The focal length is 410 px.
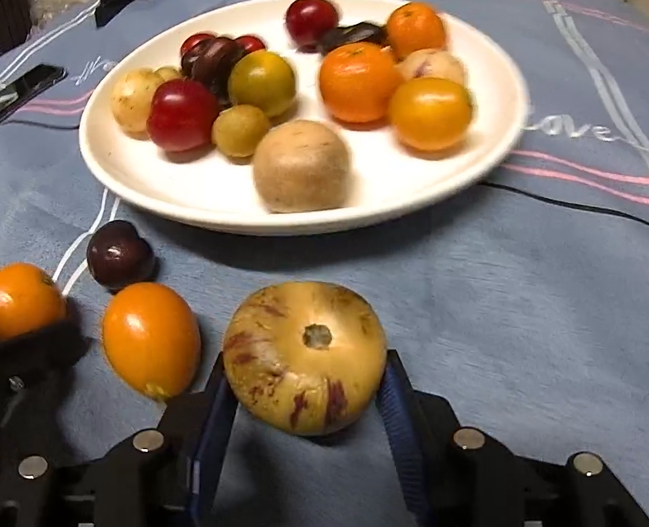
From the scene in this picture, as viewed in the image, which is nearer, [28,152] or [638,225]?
[638,225]

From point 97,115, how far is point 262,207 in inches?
4.78

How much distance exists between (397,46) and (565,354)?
21.3 centimetres

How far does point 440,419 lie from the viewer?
0.086 metres

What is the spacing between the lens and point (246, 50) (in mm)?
216

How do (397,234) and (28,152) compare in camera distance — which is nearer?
(397,234)

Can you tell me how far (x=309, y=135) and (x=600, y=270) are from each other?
140 millimetres

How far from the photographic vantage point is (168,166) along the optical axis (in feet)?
0.659

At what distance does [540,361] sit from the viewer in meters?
0.133

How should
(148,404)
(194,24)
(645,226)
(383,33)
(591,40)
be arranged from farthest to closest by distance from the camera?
(591,40), (194,24), (383,33), (645,226), (148,404)

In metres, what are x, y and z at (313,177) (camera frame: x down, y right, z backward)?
(-0.033, -0.004, -0.154)

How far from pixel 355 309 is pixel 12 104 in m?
0.380

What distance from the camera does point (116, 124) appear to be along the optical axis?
0.690 ft

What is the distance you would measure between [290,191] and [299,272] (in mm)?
32

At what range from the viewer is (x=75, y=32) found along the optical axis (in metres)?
0.394

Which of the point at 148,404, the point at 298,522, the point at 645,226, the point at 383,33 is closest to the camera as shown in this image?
the point at 298,522

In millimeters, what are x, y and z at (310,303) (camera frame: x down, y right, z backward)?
(10, -4, -107)

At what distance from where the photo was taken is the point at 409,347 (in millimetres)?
141

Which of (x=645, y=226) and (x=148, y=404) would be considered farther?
(x=645, y=226)

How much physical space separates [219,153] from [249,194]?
39 millimetres

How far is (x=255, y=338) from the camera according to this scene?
0.330 ft

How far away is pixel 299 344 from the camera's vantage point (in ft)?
0.328

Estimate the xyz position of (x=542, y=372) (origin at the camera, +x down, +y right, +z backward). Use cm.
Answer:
(4.0, 7.9, -13.0)
